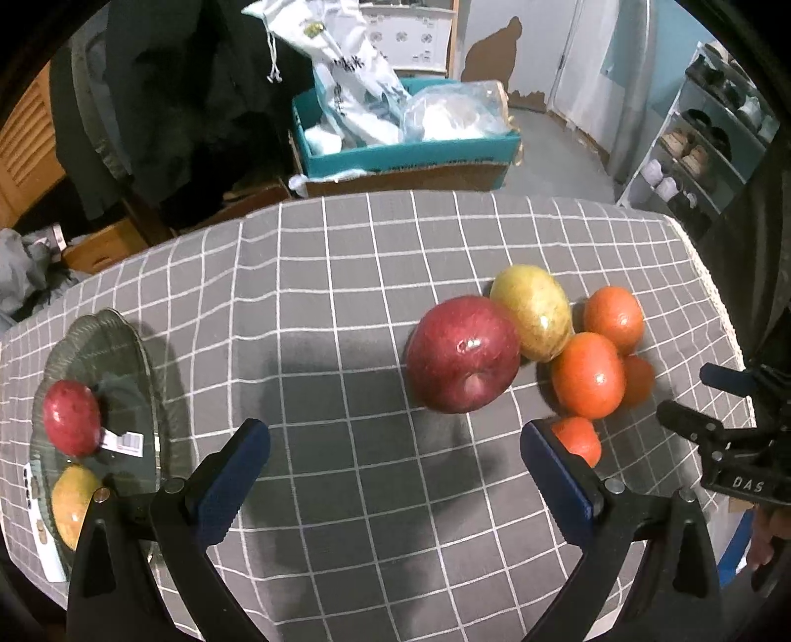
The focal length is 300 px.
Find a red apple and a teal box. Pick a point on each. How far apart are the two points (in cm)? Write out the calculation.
Red apple: pixel (462, 350), depth ≈ 15.6 cm
Teal box: pixel (501, 148), depth ≈ 40.8 cm
Offset across the image ≈ 34.2 cm
Depth offset = 40.8 − 15.6 = 25.2 cm
Distance = √(offset across the image² + depth offset²) = √(34.2² + 25.2²) = 42.5 cm
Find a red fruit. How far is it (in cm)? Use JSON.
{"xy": [589, 382], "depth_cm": 17.0}
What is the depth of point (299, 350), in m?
0.20
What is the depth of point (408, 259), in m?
0.25
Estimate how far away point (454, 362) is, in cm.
15.7
